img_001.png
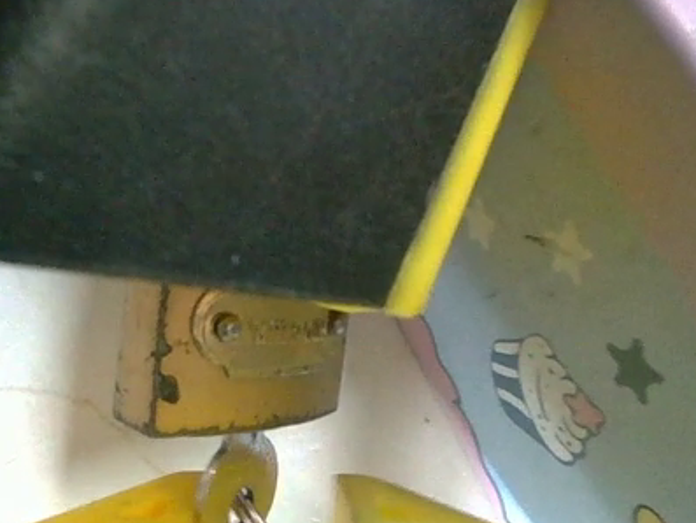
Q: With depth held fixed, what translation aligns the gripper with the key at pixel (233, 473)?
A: 0.5 cm left / 1.1 cm up
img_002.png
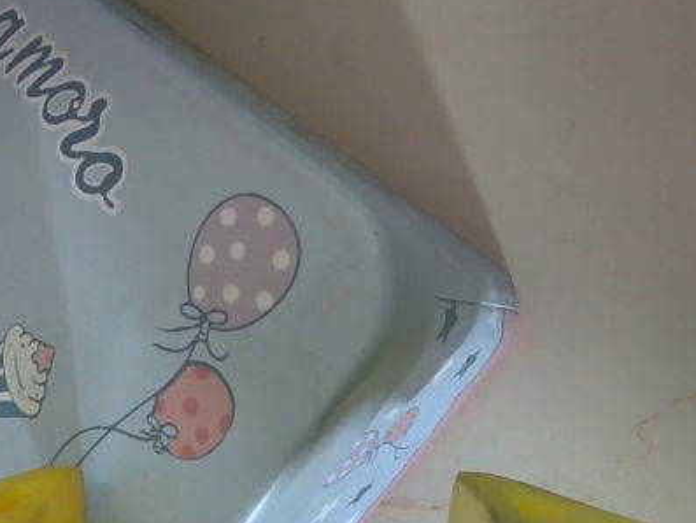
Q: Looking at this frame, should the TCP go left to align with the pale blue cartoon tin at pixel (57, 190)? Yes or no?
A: yes
